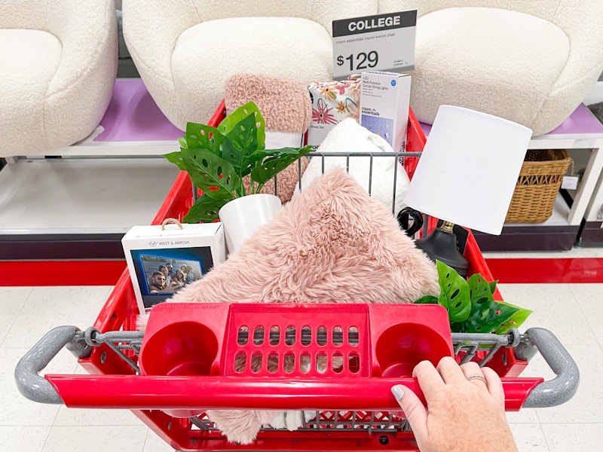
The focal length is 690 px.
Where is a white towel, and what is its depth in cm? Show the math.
Location: (360, 164)
Opposite edges: (322, 142), (407, 188)
Apparent span = sqrt((407 - 322)^2 + (188 - 142)^2) = 97 px
Real span ≈ 19.8 cm
Depth = focal length * real span / apparent span = 690 * 19.8 / 97 = 140.8 cm
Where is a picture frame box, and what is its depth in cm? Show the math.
Location: (171, 252)
Opposite edges: (130, 275), (223, 233)
Apparent span = sqrt((223 - 130)^2 + (275 - 233)^2) = 102 px
Real span ≈ 16.0 cm
Depth = focal length * real span / apparent span = 690 * 16.0 / 102 = 108.2 cm
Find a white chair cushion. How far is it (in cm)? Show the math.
Location: (234, 56)
Opposite edges: (173, 77), (329, 35)
Apparent span = sqrt((329 - 173)^2 + (77 - 35)^2) = 162 px
Real span ≈ 42.6 cm
Depth = focal length * real span / apparent span = 690 * 42.6 / 162 = 181.4 cm
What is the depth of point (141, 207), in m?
2.167
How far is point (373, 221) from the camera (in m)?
1.000
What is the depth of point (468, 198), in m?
1.064
